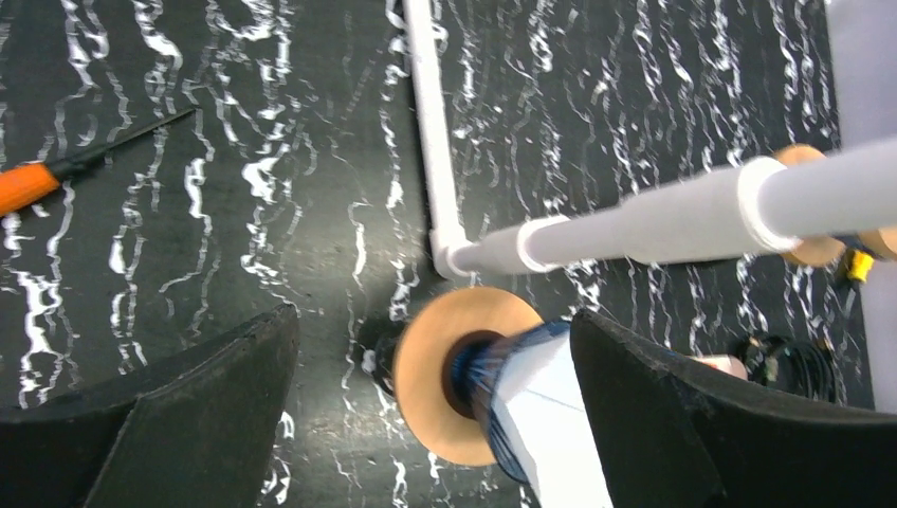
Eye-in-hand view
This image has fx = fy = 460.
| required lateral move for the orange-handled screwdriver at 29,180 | Left. |
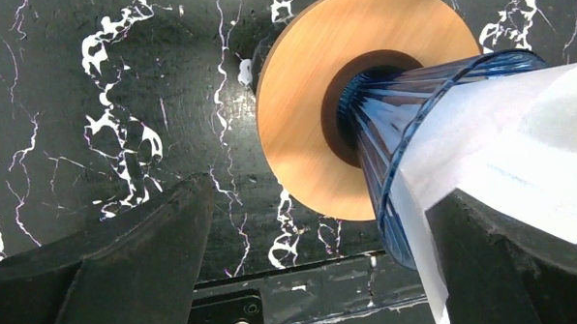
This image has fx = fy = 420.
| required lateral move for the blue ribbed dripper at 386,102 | Right. |
